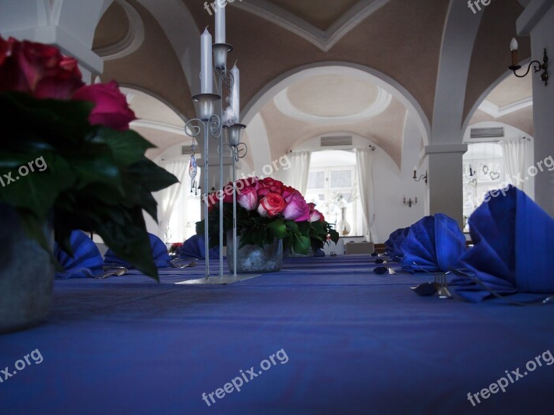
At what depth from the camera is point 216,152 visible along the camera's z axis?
7.10m

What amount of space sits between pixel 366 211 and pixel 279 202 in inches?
426

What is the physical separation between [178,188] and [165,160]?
855mm

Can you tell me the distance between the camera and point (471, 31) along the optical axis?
19.9ft

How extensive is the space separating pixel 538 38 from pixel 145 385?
3.94 metres

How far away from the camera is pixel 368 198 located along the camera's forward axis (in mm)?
12110

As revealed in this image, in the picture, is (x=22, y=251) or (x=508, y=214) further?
(x=508, y=214)

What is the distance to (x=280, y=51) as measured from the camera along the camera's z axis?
678 cm

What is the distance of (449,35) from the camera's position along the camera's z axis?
6.21 metres

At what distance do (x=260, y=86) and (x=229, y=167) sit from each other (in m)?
1.29

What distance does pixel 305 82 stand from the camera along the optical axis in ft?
29.7

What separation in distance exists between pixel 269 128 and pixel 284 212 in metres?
9.86

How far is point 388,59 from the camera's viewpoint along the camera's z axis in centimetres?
682

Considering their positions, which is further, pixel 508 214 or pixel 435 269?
pixel 435 269

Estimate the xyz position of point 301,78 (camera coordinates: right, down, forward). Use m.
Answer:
(0.37, -1.97, 7.21)

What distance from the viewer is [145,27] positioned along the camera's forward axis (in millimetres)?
6263

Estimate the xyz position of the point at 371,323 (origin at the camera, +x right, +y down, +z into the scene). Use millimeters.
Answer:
(117, 144, 589)

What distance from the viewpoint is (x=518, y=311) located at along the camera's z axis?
671 millimetres

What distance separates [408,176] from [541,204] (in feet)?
28.8

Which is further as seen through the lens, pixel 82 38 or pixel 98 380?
pixel 82 38

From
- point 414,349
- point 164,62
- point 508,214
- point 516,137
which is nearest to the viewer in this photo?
point 414,349

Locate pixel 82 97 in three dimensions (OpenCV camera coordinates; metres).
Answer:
(-0.21, -0.12, 0.51)

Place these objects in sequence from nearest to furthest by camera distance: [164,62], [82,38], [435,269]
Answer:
[435,269] → [82,38] → [164,62]
